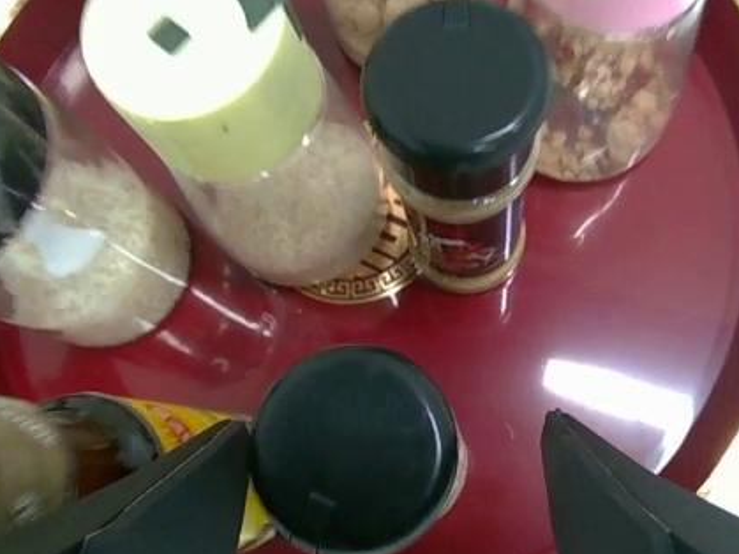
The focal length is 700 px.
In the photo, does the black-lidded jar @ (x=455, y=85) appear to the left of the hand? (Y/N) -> N.
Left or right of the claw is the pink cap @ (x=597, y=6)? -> To reach the pink cap @ (x=597, y=6), the hand has to go right.
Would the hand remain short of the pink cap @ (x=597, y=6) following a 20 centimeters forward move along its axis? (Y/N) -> N.
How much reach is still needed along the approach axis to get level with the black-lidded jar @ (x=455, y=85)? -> Moving straight along its axis, the tool tip reaches the level of the black-lidded jar @ (x=455, y=85) after 0.053 meters.
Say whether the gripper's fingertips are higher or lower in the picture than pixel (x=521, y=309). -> The gripper's fingertips are lower in the picture.
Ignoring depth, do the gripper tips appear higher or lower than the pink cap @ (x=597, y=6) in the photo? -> In the photo, the gripper tips appear lower than the pink cap @ (x=597, y=6).
